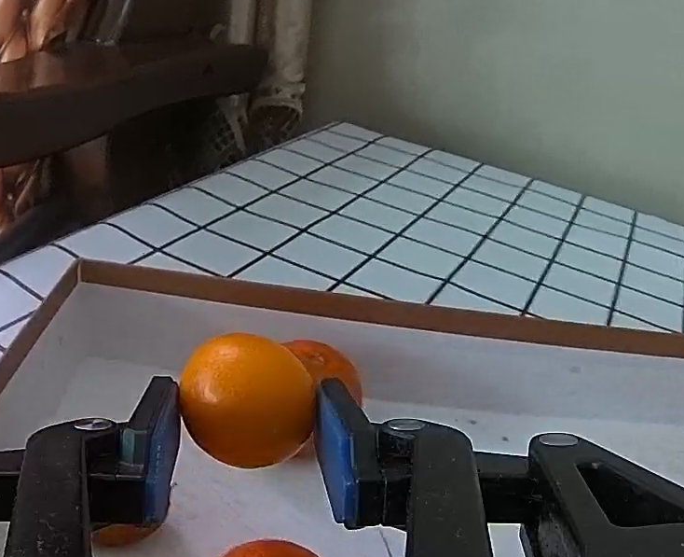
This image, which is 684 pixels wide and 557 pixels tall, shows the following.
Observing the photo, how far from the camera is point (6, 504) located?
8.9 centimetres

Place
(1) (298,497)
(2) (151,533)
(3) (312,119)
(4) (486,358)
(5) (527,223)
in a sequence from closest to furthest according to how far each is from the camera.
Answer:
(2) (151,533) → (1) (298,497) → (4) (486,358) → (5) (527,223) → (3) (312,119)

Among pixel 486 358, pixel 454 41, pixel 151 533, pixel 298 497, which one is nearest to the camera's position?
pixel 151 533

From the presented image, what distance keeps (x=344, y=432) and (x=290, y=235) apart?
309 millimetres

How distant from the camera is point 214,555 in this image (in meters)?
0.202

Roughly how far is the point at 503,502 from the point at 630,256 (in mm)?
410

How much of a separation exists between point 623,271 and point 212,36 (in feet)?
1.422

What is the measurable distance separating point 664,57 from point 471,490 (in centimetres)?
55.3

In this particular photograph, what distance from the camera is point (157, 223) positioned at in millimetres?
405

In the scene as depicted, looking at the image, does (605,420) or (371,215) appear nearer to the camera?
(605,420)

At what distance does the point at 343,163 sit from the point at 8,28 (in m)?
0.314

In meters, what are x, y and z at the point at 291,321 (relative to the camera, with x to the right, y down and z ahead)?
(-0.019, 0.016, 0.267)

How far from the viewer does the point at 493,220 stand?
484mm

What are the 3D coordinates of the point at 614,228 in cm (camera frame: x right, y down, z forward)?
(21.1, -3.6, 50.8)

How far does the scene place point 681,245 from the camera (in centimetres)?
49.5

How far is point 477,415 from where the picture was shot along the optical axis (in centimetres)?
28.1

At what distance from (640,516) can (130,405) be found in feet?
0.675

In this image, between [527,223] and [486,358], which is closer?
[486,358]

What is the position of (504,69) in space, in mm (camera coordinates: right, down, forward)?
(150, -184, 598)

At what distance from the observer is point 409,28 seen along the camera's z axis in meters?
0.624

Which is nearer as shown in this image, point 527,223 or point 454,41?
point 527,223

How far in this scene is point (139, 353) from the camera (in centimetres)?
26.5

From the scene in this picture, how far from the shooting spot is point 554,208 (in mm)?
527
